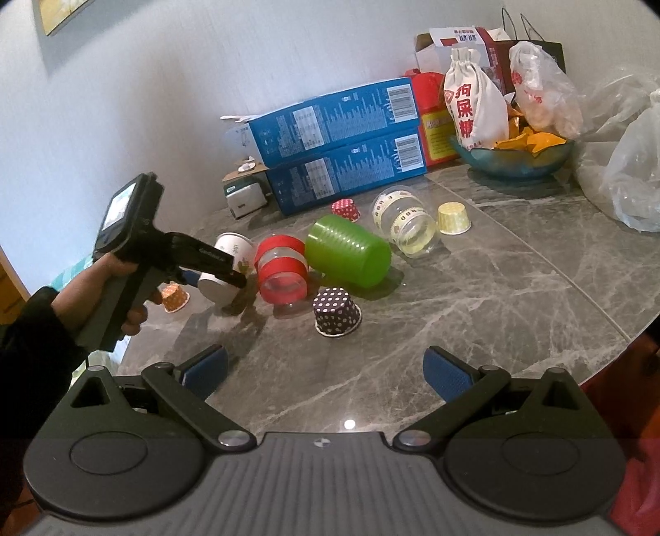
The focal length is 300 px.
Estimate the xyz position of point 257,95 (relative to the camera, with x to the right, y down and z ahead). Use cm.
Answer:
(-17.3, -46.1, 68.2)

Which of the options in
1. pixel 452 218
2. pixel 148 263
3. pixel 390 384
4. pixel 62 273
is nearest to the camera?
pixel 390 384

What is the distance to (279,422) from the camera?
0.235m

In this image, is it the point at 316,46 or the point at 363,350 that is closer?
the point at 363,350

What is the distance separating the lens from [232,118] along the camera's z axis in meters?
0.688

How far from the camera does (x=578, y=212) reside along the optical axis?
318mm

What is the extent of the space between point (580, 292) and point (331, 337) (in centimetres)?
26.0

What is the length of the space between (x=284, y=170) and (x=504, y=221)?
389 mm

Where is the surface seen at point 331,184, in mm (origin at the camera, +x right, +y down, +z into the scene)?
(14, -173, 576)

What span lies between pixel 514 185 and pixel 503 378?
0.476m

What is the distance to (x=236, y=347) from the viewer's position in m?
0.331

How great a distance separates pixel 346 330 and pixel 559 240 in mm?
282

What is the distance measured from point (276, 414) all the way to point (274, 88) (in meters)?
0.745

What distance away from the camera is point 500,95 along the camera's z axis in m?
0.391

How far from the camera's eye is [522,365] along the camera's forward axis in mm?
202

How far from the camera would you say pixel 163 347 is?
0.372 meters

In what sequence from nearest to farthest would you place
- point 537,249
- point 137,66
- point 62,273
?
point 537,249 < point 137,66 < point 62,273

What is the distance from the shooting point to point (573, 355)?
184mm

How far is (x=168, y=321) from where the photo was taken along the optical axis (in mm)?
421

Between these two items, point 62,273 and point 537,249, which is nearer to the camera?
point 537,249

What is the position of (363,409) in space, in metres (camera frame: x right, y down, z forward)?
(0.030, 0.106, 0.224)

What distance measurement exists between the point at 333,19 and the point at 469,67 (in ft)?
1.412

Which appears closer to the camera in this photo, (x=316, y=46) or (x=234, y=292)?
(x=234, y=292)
